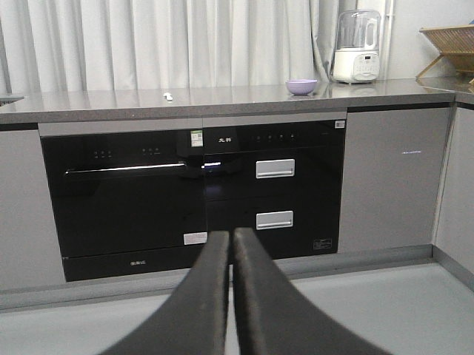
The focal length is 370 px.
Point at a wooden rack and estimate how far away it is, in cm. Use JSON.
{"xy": [448, 49], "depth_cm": 195.9}
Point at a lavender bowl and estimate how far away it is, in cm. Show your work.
Location: (302, 87)
Opposite edges: (287, 87), (315, 87)
Size in pixels = 315 − 287 = 28 px
Actual size ≈ 11.0 cm
Depth = focal length × actual size ÷ size in pixels = 370 × 11.0 ÷ 28 = 145.4 cm
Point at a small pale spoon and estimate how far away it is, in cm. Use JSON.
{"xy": [168, 95], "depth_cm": 158.5}
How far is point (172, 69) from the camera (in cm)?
191.3
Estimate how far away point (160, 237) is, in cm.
150.7
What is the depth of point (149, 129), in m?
1.373
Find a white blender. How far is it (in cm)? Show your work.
Location: (356, 45)
Opposite edges: (335, 45), (379, 47)
Size in pixels = √((379 − 335)² + (47 − 45)²) = 44 px
Actual size ≈ 22.7 cm
Depth = focal length × actual size ÷ size in pixels = 370 × 22.7 ÷ 44 = 190.9 cm
